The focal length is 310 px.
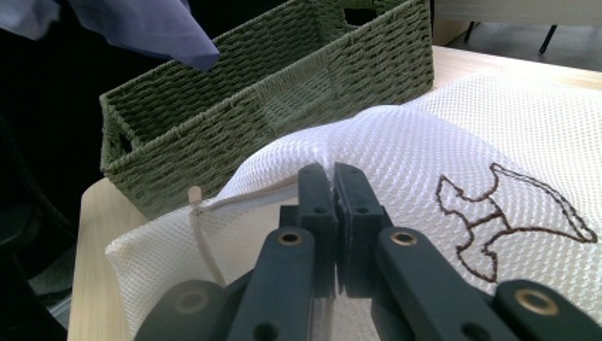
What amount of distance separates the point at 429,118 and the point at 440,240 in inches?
3.02

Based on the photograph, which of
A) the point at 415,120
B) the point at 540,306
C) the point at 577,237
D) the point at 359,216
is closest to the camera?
the point at 540,306

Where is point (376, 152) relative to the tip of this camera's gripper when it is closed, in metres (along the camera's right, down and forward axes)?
(0.033, -0.016, 0.056)

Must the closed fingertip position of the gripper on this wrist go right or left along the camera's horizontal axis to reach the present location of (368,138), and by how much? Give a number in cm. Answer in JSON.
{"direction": "right", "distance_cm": 2.9}

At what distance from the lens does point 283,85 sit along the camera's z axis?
302 mm

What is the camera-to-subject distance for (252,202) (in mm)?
166

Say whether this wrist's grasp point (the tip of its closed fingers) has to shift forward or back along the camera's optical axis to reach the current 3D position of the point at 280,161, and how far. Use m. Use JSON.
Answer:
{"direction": "forward", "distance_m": 0.049}

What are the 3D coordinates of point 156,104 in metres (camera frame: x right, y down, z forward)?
(-0.224, -0.102, 0.479)

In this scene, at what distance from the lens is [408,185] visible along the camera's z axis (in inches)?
6.40

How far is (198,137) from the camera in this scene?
284 millimetres

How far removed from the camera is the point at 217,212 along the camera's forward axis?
172 mm

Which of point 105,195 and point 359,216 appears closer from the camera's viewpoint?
point 359,216

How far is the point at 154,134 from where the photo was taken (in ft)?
1.613

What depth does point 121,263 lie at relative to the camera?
174 mm

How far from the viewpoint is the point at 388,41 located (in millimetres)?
343

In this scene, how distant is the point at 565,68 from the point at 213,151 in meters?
0.402

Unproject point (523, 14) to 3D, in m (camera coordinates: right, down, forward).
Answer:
(0.853, -0.594, 1.173)

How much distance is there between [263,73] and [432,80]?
289mm

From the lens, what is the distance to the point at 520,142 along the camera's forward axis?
281 millimetres

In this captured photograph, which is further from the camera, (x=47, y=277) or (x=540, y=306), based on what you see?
(x=47, y=277)

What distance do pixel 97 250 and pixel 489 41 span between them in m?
2.022

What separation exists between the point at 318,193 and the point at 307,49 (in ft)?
1.776

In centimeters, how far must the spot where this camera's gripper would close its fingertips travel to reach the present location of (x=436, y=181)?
8.4

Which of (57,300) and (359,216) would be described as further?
(57,300)

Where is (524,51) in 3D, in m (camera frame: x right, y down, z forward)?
(1.129, -0.595, 1.542)

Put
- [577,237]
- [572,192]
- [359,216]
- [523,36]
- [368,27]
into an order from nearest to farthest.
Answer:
[359,216] < [577,237] < [572,192] < [368,27] < [523,36]

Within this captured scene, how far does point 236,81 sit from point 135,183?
306 mm
